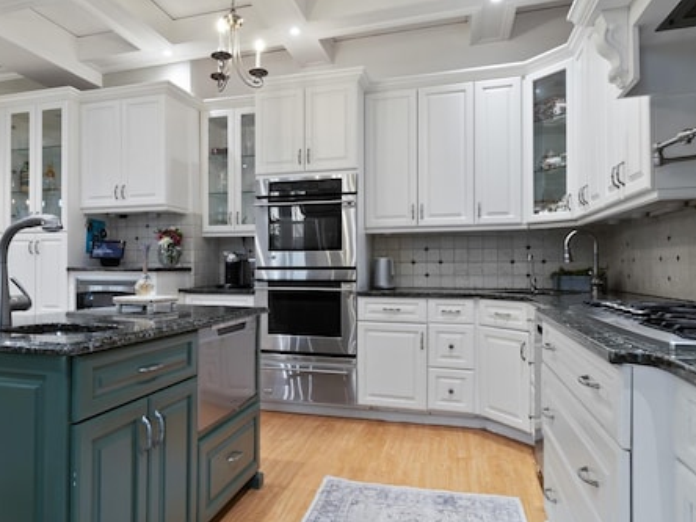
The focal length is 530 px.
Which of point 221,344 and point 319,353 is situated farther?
point 319,353

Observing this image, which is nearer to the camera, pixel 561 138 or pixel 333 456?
pixel 333 456

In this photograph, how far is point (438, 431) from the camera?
3.52 meters

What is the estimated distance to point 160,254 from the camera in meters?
4.15

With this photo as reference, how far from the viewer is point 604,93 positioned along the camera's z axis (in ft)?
8.90

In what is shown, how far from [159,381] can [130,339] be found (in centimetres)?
23

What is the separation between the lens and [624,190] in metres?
2.37

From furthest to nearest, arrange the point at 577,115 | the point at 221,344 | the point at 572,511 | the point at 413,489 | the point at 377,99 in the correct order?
the point at 377,99, the point at 577,115, the point at 413,489, the point at 221,344, the point at 572,511

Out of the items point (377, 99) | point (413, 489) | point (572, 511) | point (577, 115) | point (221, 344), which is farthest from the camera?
point (377, 99)

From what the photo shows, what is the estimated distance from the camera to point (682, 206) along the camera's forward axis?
95.6 inches

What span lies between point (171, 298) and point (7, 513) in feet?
3.44

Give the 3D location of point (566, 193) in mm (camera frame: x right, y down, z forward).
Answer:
(1345, -413, 3465)

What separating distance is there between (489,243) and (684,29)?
7.51 feet

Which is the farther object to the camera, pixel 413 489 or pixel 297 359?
pixel 297 359

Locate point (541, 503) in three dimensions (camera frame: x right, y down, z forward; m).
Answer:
(0.87, 1.10, 2.44)

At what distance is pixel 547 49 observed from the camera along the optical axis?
3979mm

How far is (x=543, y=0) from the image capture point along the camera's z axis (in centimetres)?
353

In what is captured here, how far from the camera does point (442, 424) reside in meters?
3.66

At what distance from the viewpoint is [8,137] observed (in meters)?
4.08

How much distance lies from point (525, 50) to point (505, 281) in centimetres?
167

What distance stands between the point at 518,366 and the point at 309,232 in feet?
5.36

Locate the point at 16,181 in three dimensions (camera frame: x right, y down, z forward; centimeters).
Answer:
(-273, -66, 410)

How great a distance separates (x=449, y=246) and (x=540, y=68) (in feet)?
4.44
